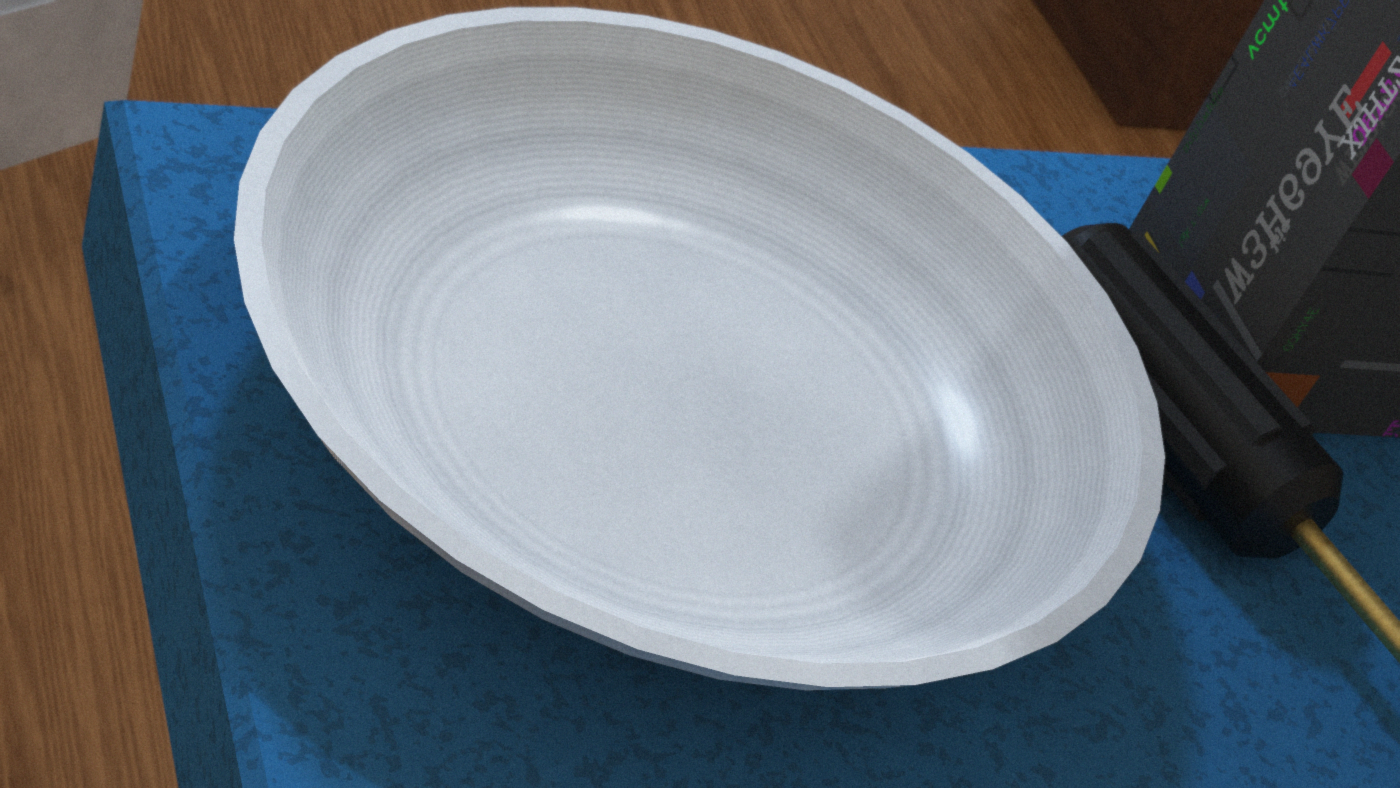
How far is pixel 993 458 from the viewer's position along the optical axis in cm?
26.5

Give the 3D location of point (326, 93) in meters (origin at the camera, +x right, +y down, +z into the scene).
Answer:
(-0.046, -0.037, 0.252)

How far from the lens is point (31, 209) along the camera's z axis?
123.4 centimetres

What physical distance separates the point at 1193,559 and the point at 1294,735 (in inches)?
1.13

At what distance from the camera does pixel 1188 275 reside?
30.5 cm

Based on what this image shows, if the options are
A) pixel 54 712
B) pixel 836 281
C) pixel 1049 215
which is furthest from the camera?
pixel 54 712

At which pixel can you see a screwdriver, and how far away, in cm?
(1227, 422), 27.3 cm

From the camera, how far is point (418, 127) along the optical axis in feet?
0.876

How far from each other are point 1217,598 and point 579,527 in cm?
9.0

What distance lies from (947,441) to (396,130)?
0.082 m

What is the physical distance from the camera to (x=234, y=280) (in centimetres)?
25.6

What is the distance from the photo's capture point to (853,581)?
9.69 inches

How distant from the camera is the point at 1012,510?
0.256 m

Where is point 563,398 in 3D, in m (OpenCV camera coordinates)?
(-0.017, 0.001, 0.254)

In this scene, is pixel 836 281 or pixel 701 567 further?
pixel 836 281

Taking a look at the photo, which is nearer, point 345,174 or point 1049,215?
point 345,174

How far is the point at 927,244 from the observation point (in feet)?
0.938

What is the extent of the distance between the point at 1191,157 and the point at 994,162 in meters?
0.037
